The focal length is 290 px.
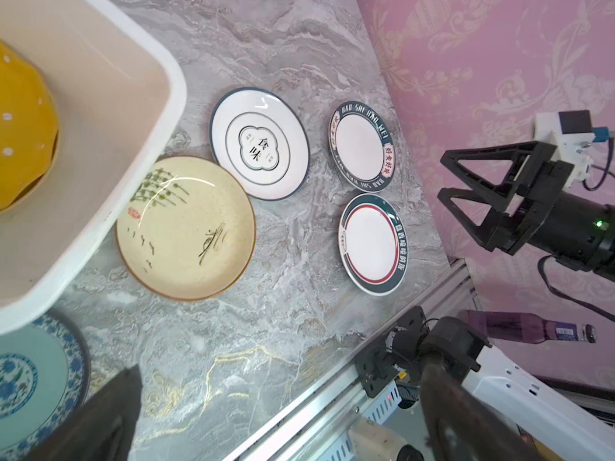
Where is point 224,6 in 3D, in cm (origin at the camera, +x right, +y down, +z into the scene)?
(-14.5, -36.1, 47.9)

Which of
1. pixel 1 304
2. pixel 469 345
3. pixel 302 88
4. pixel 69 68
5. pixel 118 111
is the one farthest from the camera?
pixel 302 88

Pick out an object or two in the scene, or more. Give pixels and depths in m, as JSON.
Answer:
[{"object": "deep white plastic bin", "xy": [91, 93], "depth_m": 0.294}]

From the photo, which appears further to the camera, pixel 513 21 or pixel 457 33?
pixel 457 33

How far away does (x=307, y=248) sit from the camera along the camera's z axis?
507 mm

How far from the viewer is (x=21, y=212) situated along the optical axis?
0.946 feet

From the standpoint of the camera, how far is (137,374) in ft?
0.301

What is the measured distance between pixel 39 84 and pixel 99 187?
115 millimetres

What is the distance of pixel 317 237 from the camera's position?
523 millimetres

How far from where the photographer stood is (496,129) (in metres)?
0.638

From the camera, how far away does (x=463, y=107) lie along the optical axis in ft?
2.184

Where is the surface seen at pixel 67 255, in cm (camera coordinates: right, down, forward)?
(-15.4, 1.5, 17.6)

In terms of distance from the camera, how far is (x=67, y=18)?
223 millimetres

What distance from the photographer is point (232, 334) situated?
411 mm

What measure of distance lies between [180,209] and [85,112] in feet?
0.503

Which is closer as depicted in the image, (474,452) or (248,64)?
(474,452)

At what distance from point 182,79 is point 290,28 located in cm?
41.3

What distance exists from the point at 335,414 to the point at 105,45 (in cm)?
54.1
